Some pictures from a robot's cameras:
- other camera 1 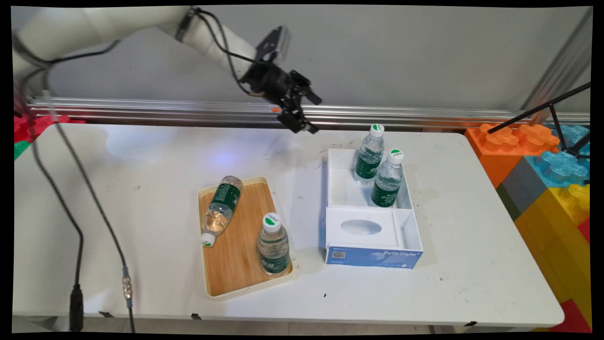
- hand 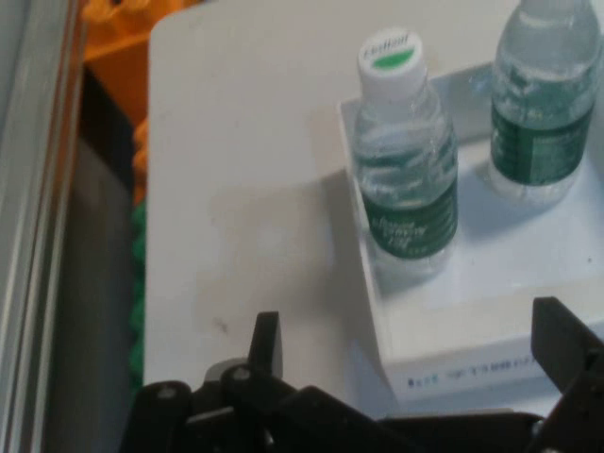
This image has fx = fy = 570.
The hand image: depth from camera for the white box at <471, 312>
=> About 15.4 inches.
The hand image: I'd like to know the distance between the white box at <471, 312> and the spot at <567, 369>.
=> Close to 9.9 inches.
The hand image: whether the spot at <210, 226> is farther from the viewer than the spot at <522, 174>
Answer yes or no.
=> Yes.
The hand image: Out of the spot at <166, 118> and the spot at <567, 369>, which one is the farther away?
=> The spot at <166, 118> sits farther back.
